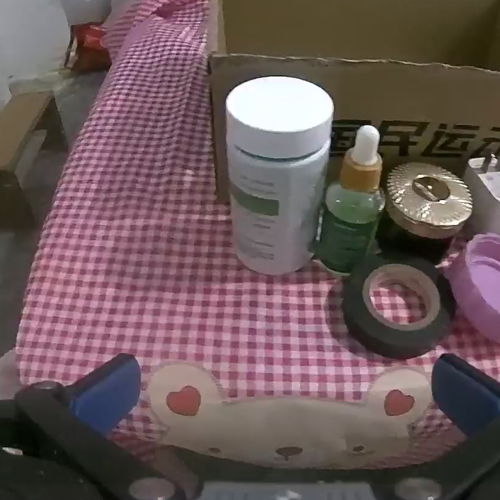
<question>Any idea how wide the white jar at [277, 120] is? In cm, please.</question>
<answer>Just about 4.7 cm.</answer>
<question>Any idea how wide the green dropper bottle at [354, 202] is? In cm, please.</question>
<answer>Just about 3.2 cm.</answer>
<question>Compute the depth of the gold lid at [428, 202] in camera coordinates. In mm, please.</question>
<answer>259 mm or so.</answer>
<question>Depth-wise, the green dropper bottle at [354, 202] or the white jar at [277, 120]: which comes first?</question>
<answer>The white jar is the nearer one.</answer>
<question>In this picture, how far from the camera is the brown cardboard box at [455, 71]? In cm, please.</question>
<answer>23.3 cm or so.</answer>
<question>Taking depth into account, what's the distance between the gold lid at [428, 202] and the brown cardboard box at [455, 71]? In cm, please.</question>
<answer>About 8.0 cm apart.</answer>
